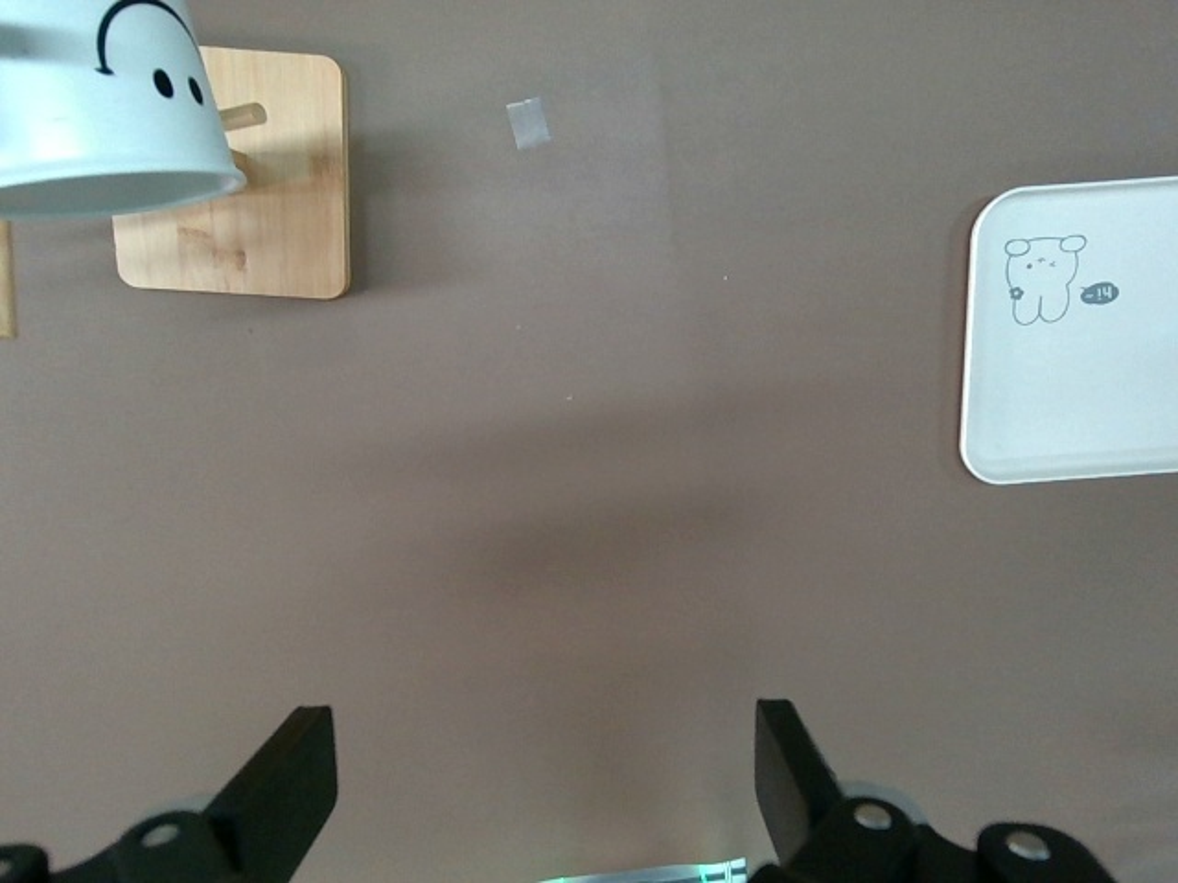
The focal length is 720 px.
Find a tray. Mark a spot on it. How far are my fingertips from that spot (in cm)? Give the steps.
Where the fingertips would meet: pixel (550, 718), depth ≈ 16.4 cm
Tray: pixel (1070, 396), depth ≈ 54.4 cm
Ahead = object depth - fingertip depth = 54.4 - 16.4 = 38.0 cm
Right of the fingertips ≈ 37.6 cm
Down from the fingertips ≈ -10.3 cm
Total distance = sqrt(ahead^2 + right^2 + down^2) = sqrt(38.0^2 + 37.6^2 + (-10.3)^2) = 54.4 cm
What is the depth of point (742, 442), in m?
0.551
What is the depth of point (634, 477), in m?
0.556
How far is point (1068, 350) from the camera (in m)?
0.535
